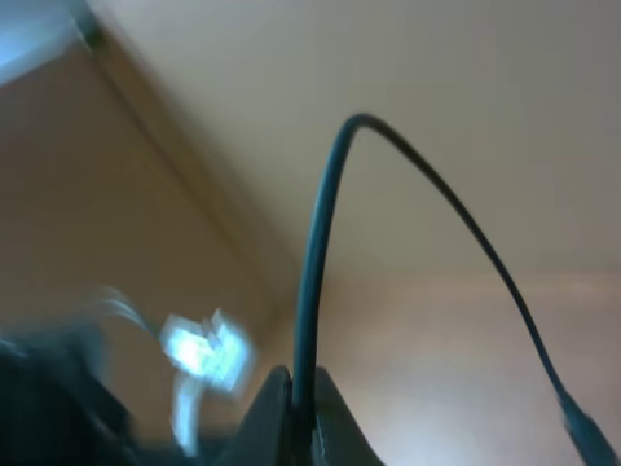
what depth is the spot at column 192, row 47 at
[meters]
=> 0.780 meters.
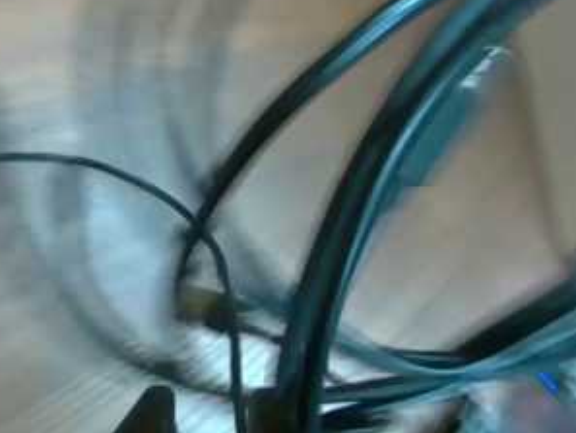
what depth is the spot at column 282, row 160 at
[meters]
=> 0.412 meters.
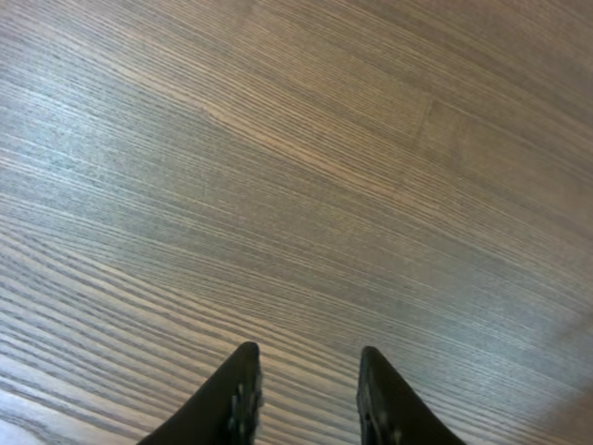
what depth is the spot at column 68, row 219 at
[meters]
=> 0.274 meters.
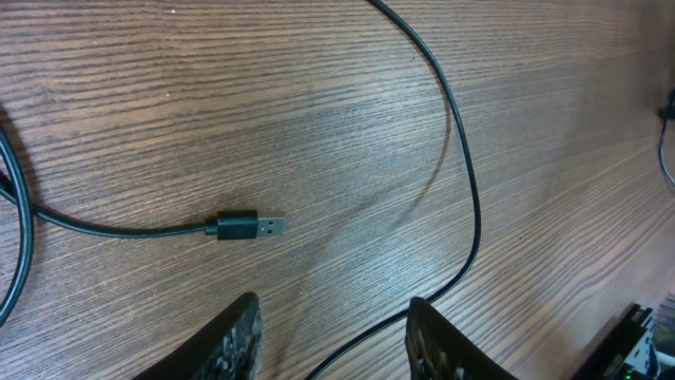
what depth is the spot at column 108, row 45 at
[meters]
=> 0.125 meters.
